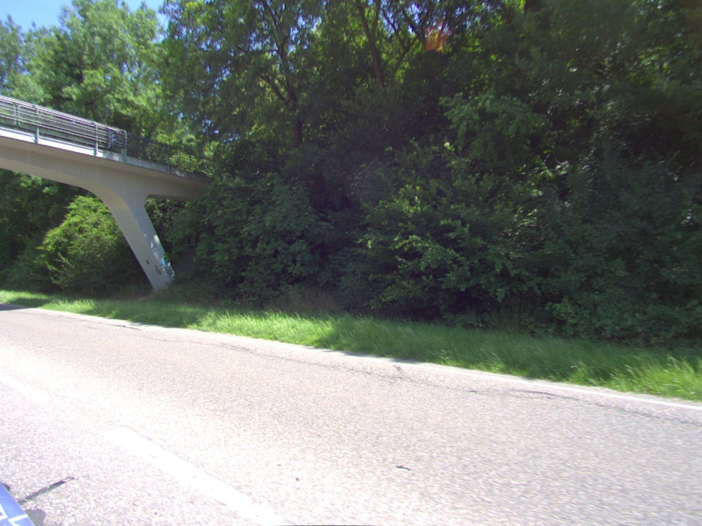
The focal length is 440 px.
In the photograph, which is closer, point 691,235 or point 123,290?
point 691,235

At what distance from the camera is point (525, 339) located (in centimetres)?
917

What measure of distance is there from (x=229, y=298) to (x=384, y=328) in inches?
396

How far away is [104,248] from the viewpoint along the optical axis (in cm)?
2153

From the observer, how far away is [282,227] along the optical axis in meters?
14.1

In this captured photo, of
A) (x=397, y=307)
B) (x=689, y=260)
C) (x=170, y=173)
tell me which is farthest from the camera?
(x=170, y=173)

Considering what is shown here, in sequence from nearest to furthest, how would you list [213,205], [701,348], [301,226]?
[701,348] < [301,226] < [213,205]

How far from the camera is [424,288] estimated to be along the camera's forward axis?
10724 mm

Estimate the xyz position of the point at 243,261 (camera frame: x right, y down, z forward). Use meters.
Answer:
(-4.10, -0.06, 16.50)

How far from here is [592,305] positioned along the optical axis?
9131 millimetres

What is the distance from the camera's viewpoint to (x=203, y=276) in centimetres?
1917

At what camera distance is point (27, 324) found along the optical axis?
12.0 metres

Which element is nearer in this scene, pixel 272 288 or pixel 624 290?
pixel 624 290

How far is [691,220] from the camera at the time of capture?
874 cm

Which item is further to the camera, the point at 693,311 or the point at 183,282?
the point at 183,282

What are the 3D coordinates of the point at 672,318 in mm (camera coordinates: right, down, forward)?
(5787, 983, 8194)

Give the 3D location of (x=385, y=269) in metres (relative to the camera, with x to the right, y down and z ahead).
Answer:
(0.93, 0.18, 11.89)

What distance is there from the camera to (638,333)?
8.34 meters

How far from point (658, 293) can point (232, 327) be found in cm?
874

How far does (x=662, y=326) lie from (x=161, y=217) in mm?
23772

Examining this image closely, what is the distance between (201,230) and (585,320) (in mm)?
14619

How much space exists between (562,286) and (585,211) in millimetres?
1599

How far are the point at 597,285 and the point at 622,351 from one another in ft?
8.15
